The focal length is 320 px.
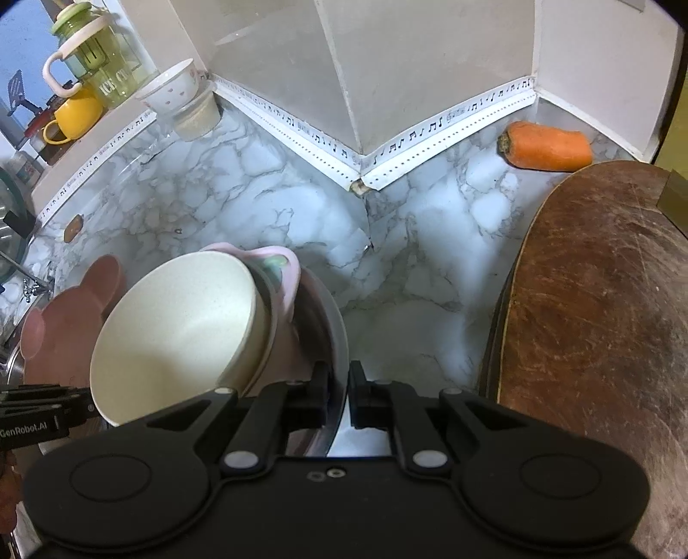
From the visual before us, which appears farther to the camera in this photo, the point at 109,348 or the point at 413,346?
the point at 413,346

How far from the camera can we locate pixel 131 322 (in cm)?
15.7

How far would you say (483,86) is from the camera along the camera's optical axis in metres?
0.222

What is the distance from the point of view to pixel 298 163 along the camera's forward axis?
312mm

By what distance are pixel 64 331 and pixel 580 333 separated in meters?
0.454

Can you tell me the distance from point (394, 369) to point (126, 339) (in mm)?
172

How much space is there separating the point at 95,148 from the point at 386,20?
1.899 ft

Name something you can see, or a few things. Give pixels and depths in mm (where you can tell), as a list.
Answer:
- white patterned bowl (172, 90): 361 mm
- clear plastic tub (198, 116)

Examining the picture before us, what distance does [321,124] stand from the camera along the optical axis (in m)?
0.234

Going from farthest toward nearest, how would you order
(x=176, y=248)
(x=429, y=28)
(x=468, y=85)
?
(x=176, y=248) → (x=468, y=85) → (x=429, y=28)

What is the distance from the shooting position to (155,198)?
1.322 feet

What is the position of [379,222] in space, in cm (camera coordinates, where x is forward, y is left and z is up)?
(25.5, -3.3, 5.9)

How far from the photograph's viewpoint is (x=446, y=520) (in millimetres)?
40

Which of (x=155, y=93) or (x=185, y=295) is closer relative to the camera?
(x=185, y=295)

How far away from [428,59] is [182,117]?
1.358 ft

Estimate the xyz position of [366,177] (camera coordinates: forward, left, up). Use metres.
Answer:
(0.225, -0.021, 0.086)

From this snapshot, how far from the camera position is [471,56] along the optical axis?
190 millimetres

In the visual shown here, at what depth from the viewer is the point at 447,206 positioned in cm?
26.8
